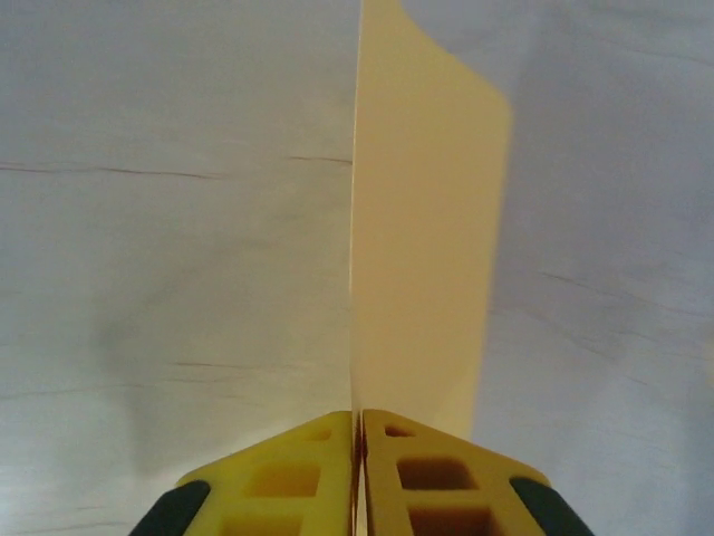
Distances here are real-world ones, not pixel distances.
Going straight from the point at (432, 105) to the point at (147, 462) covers 0.132 metres.
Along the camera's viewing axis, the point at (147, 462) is 0.110 metres out.
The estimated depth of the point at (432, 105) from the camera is 0.141 metres.
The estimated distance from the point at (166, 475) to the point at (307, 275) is 0.064 metres.
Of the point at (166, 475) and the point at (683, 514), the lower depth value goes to the point at (166, 475).
